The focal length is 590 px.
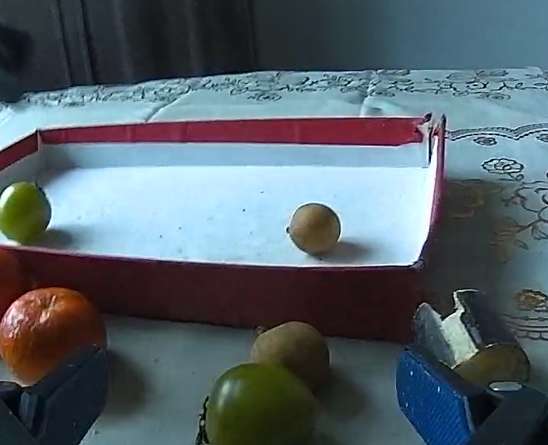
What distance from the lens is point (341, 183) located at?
37.7 cm

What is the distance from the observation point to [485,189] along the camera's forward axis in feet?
1.18

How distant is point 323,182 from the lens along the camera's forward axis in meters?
0.38

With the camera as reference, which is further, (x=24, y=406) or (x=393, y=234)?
(x=393, y=234)

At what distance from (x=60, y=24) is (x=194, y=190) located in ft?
2.59

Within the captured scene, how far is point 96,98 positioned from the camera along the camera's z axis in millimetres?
691

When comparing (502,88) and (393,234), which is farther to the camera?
(502,88)

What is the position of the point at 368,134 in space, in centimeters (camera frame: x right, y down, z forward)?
(6.3, -5.8, 39.0)

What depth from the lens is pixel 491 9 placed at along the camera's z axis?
3.600 feet

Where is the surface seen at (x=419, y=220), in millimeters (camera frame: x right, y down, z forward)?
(80, -1, 321)

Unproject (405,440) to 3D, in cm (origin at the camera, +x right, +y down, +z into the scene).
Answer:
(4.4, 7.3, 18.5)

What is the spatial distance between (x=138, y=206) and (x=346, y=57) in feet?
3.43

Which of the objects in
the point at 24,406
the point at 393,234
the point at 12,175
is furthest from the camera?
the point at 12,175

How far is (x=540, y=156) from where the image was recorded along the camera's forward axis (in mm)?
407

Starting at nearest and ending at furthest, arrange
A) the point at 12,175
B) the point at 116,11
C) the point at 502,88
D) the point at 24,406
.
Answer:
the point at 24,406
the point at 12,175
the point at 502,88
the point at 116,11

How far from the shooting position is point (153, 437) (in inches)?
7.71

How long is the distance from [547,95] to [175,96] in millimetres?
403

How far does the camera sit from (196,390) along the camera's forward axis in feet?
0.71

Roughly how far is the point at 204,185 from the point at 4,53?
8.04 inches

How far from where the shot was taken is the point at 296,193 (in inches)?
14.61

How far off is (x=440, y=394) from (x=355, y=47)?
127.6cm

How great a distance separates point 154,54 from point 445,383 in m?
1.27

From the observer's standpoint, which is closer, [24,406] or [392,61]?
[24,406]
